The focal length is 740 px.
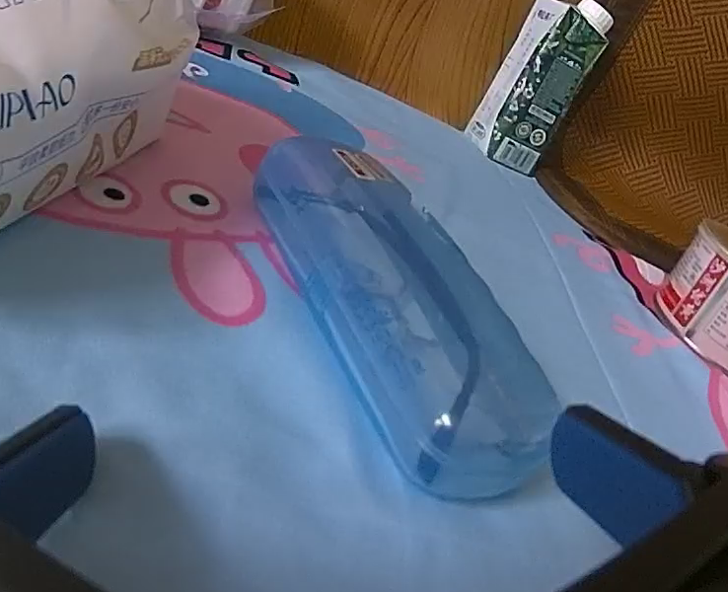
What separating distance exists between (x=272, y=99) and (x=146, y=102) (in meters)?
0.141

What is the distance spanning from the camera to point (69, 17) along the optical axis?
6.58 inches

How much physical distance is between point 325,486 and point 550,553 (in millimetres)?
68

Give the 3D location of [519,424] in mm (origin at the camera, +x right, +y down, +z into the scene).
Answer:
(44, 36, 202)

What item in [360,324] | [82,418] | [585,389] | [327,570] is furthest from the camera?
[585,389]

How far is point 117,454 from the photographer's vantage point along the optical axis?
15.2 cm

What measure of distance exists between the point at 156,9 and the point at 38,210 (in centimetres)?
7.9

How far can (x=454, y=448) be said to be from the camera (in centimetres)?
18.5

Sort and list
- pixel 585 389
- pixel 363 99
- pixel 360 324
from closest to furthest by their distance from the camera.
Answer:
pixel 360 324, pixel 585 389, pixel 363 99

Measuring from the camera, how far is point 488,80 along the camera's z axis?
0.536m

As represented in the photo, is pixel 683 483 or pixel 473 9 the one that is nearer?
pixel 683 483

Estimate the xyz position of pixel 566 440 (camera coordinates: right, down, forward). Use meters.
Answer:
(0.040, 0.029, 0.139)

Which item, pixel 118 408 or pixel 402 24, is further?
pixel 402 24

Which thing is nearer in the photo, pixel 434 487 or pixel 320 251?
pixel 434 487

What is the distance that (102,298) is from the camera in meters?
0.188

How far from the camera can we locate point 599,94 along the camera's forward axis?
1.741 feet

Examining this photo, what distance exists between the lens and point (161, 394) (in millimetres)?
173

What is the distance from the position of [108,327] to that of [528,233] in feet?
0.833

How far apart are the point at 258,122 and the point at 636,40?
33.6cm

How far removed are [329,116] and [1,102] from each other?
0.246 meters

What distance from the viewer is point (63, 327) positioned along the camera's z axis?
0.172 meters

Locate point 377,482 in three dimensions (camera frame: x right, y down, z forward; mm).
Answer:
(4, 48, 184)

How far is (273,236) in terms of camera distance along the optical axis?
244mm
